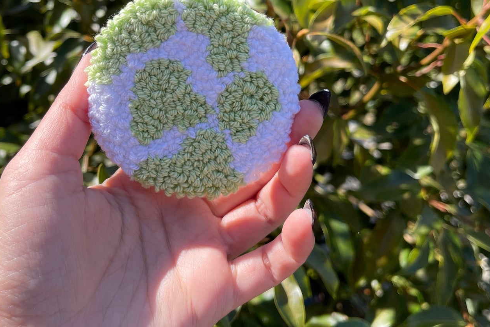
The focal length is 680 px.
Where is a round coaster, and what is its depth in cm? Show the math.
Location: (192, 92)
Opposite edges: (108, 22), (277, 161)
Apparent span = √((277 - 108)² + (161 - 22)²) = 219 px
True span ≈ 9.0 cm
Depth = focal length · true span / apparent span = 680 · 9.0 / 219 = 27.9 cm
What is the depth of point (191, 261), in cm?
28.0
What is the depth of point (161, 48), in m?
0.280
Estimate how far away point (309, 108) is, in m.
0.291
